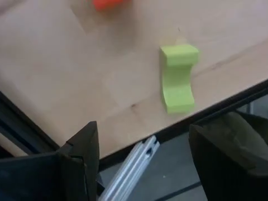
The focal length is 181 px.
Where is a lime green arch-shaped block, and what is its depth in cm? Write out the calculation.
Position in the image: (177, 78)
Endpoints: (179, 43), (179, 113)
Apparent size = 113 - 43 = 70 px
True size ≈ 6.9 cm
Distance = focal length · true size / apparent size = 181 · 6.9 / 70 = 17.8 cm
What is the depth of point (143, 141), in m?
0.23
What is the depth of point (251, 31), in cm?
17.1
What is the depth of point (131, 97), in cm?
19.1
